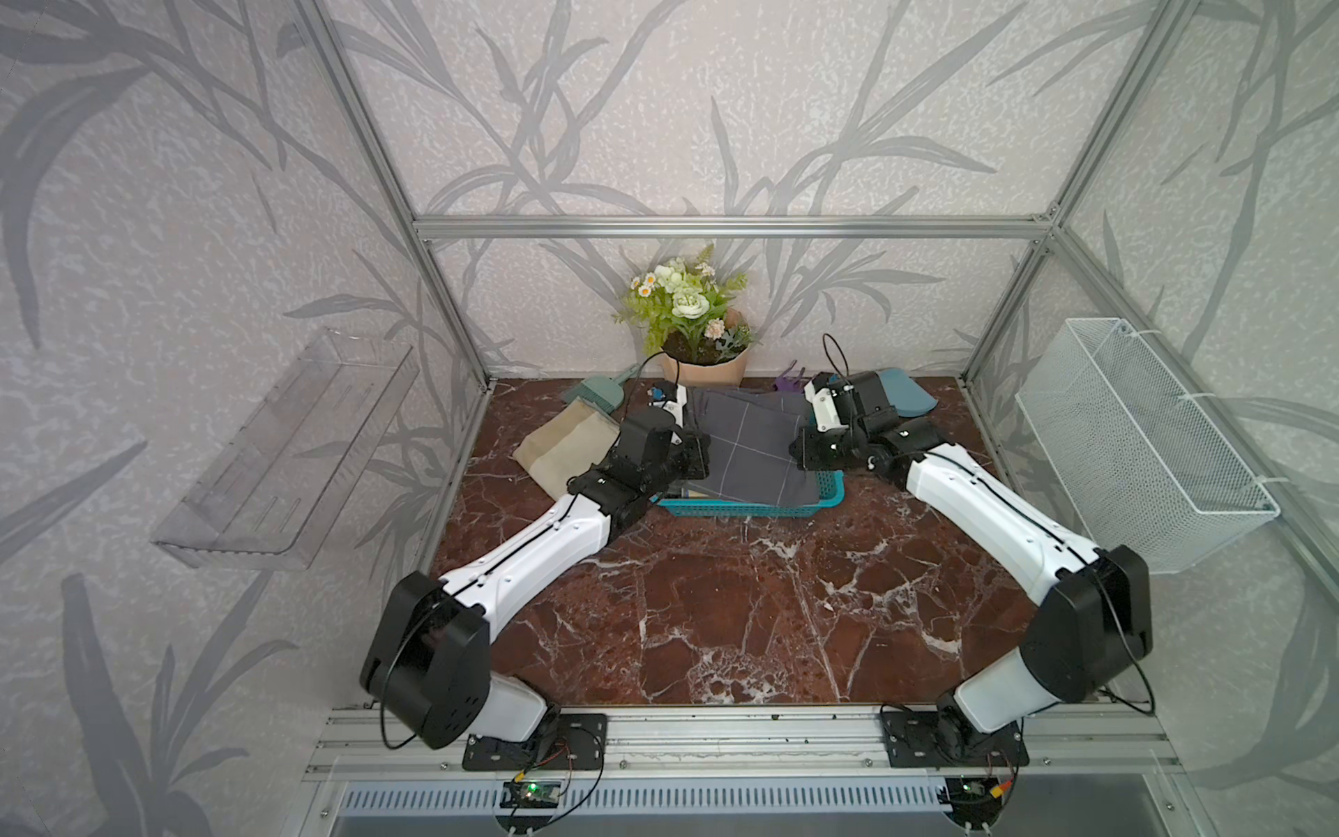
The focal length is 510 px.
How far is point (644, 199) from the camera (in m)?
0.95
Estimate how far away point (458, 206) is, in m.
0.95
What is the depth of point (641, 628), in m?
0.86
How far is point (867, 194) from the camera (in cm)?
94.5
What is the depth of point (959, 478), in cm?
54.1
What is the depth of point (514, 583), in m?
0.47
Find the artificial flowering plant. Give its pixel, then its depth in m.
(681, 307), 0.913 m
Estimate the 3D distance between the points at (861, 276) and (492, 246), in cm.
75.1
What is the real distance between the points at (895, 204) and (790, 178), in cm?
20.8
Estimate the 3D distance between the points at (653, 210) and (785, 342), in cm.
43.8
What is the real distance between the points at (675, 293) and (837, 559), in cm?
56.4
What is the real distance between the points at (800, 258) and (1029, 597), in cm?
76.2
